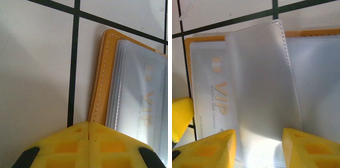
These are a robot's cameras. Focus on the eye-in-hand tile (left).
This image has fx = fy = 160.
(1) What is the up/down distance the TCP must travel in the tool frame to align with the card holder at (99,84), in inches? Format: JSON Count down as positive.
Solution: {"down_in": -0.9}
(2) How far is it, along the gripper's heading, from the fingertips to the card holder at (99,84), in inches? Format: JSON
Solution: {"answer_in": 0.5}
